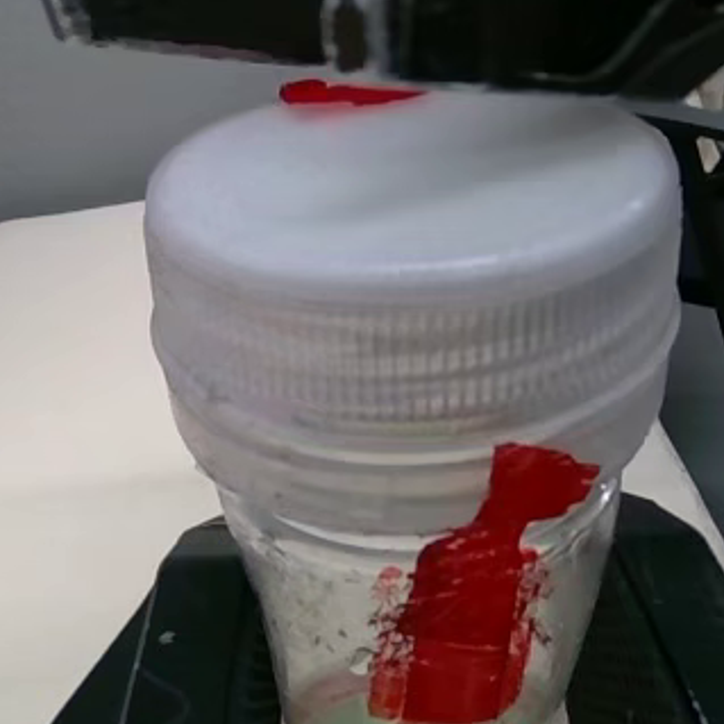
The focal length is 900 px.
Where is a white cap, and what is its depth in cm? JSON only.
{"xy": [409, 287], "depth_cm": 5.2}
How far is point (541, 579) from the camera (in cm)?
6.3
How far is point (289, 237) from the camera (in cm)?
5.6
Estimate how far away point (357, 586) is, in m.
0.063
